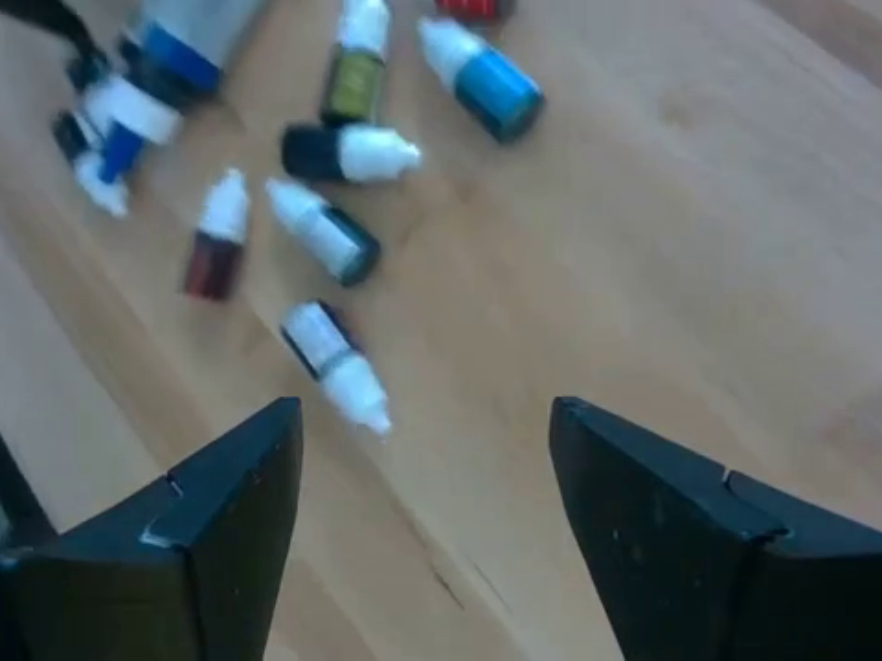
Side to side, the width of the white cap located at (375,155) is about 0.016 m.
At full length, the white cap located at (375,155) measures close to 0.027 m.
